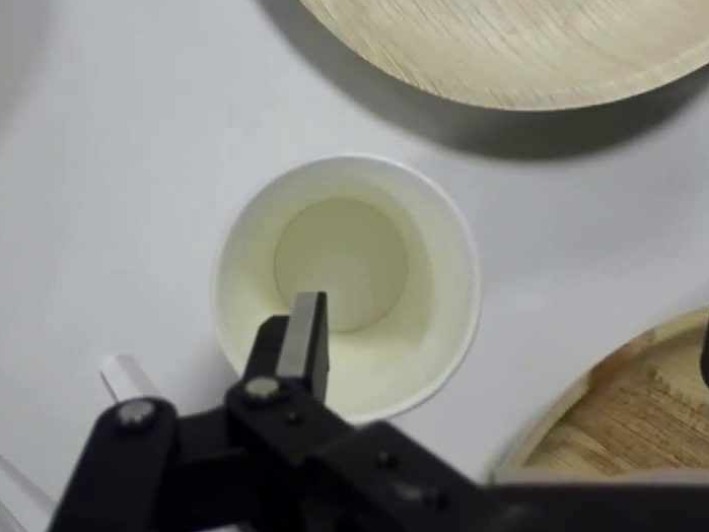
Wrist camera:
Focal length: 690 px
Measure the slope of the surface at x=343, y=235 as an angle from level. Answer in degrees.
1
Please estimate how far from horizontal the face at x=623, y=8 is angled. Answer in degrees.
14
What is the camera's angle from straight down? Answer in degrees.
6
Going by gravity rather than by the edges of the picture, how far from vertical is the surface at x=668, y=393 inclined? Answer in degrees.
85
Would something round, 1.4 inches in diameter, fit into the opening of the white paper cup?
Yes
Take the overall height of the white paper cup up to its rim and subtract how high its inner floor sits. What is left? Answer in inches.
3.4
